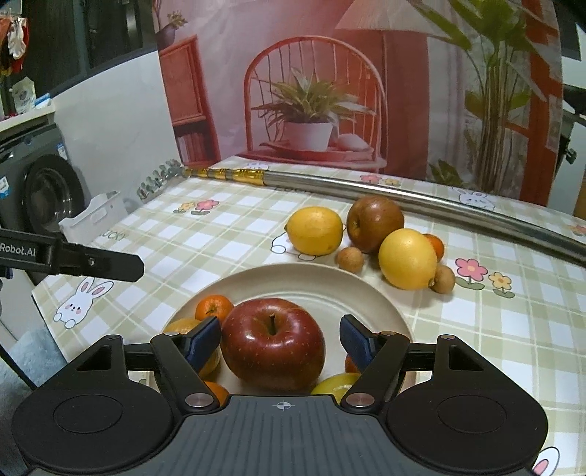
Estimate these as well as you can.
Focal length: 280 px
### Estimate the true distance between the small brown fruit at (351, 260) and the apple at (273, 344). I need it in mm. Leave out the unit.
168

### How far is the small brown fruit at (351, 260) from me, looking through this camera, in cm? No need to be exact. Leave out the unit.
27

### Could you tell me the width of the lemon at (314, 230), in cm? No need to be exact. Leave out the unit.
6

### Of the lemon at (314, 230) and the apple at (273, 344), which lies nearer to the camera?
apple

